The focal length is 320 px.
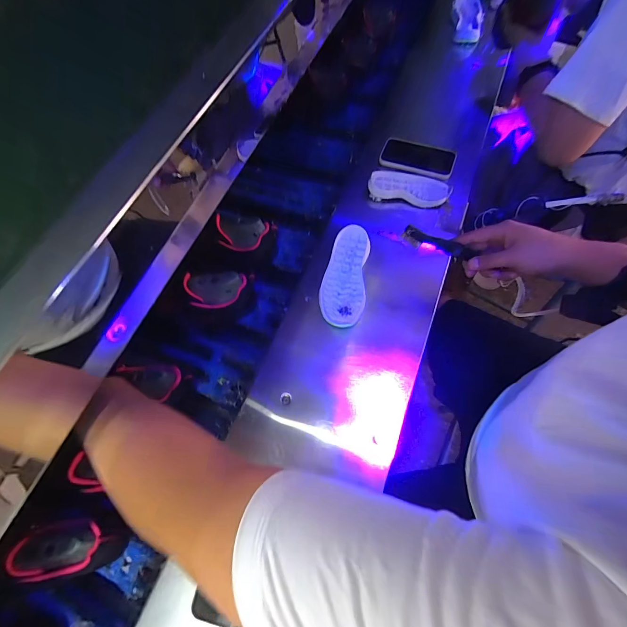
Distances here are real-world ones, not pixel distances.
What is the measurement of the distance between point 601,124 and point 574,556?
660 millimetres

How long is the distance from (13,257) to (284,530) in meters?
0.28

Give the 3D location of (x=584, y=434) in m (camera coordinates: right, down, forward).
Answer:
(0.175, 0.078, 0.209)

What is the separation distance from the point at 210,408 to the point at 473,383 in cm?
53.2

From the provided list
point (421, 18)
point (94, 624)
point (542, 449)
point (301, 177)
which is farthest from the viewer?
point (421, 18)

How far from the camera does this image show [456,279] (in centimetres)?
78.7

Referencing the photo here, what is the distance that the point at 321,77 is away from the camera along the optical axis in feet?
2.48

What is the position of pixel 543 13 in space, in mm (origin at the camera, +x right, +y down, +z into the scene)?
(430, -561, 605)

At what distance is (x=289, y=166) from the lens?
802 mm

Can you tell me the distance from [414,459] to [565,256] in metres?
0.93

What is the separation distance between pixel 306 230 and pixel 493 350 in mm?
469

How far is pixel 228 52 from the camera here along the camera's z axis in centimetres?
103.4

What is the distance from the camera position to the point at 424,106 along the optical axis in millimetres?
939

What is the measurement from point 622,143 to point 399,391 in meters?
0.57

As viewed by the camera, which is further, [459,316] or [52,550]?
[459,316]

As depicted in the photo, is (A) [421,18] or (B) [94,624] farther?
(A) [421,18]

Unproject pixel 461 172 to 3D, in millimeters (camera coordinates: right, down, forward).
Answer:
(324, -308, 707)

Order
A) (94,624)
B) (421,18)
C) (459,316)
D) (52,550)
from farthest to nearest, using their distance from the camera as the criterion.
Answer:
1. (421,18)
2. (459,316)
3. (94,624)
4. (52,550)

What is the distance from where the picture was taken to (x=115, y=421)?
275mm

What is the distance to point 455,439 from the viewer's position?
1.14 m

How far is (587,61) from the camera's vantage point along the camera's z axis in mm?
451

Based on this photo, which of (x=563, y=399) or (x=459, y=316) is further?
(x=459, y=316)

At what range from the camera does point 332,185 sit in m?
0.76
